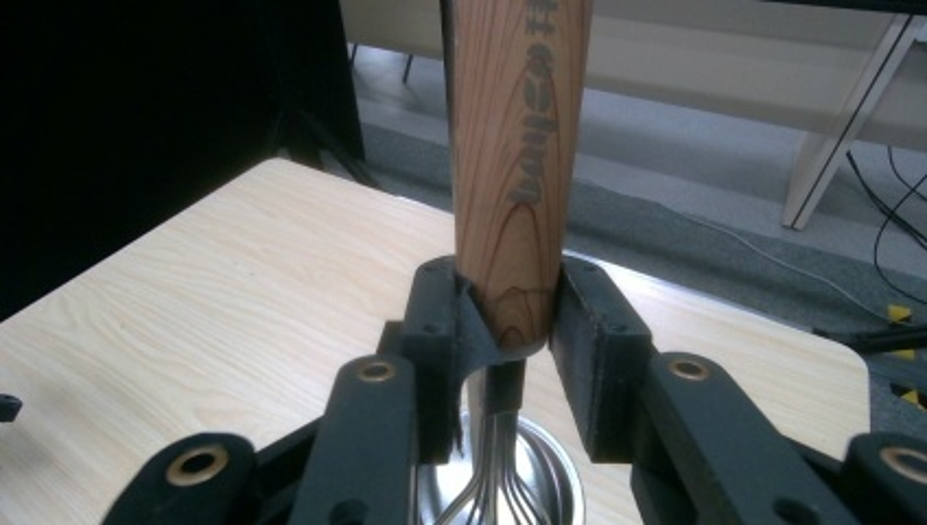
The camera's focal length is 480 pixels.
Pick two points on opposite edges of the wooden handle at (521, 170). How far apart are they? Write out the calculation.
True span ≈ 2.2 cm
Edges: (454, 162), (569, 176)
Apparent span = sqrt((569 - 454)^2 + (176 - 162)^2) = 116 px
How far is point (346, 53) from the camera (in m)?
1.452
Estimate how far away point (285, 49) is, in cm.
134.5
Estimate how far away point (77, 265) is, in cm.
104.8
